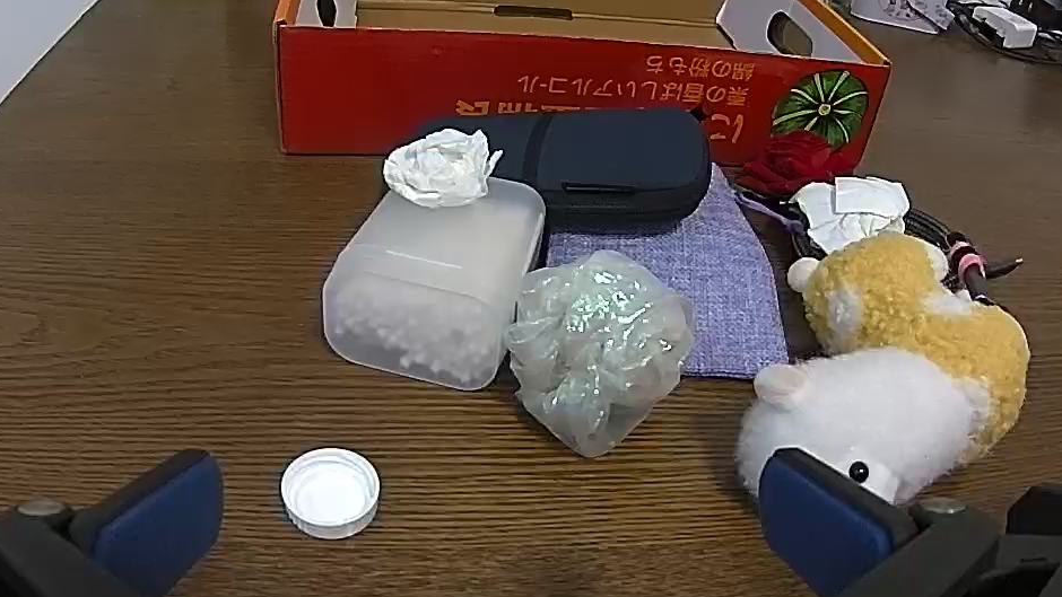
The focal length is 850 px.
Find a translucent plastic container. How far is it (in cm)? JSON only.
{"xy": [433, 284], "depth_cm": 28.5}
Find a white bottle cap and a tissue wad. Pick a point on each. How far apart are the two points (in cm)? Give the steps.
White bottle cap: at (331, 493), depth ~ 25.2 cm
Tissue wad: at (441, 168), depth ~ 31.6 cm
Gap across the image ~ 11.0 cm
Depth gap = 31.6 - 25.2 = 6.4 cm
Distance = sqrt(gap across the image**2 + depth gap**2) = sqrt(11.0**2 + 6.4**2) = 12.7 cm
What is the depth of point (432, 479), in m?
0.270
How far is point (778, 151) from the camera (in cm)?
41.7
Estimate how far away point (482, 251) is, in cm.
30.3
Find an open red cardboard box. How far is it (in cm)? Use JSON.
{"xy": [580, 93], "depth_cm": 42.0}
